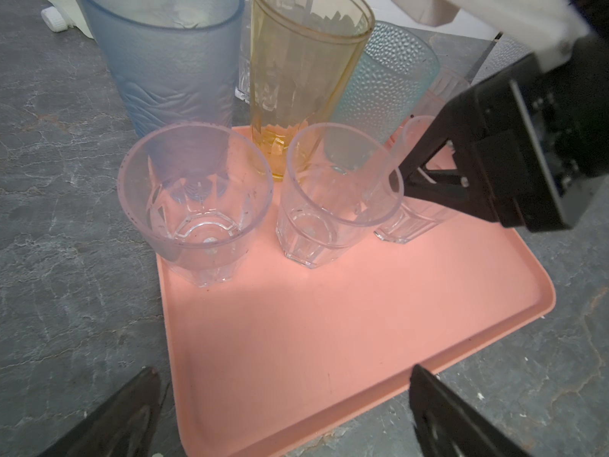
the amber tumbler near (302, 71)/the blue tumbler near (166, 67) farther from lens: The amber tumbler.
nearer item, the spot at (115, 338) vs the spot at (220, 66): The spot at (220, 66).
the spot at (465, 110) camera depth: 131 mm.
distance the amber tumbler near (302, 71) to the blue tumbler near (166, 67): 82 mm.
